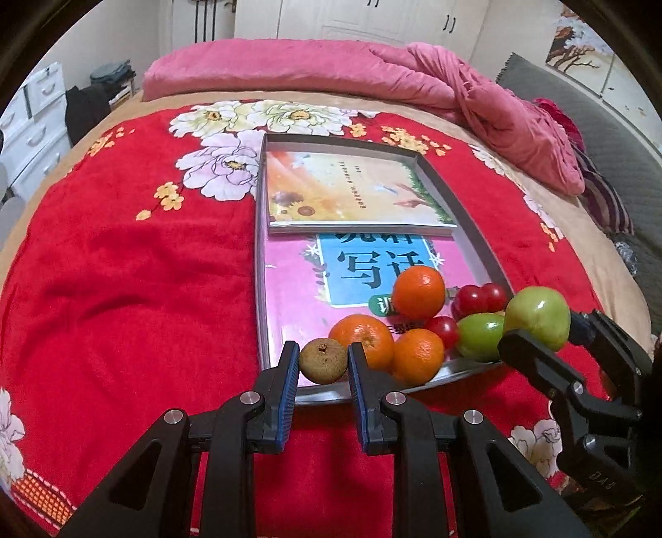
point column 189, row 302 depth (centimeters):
17.6
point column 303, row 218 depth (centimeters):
22.0
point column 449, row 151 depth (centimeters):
38.5
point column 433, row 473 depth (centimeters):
4.6
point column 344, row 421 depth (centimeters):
14.7
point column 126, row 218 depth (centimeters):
19.0
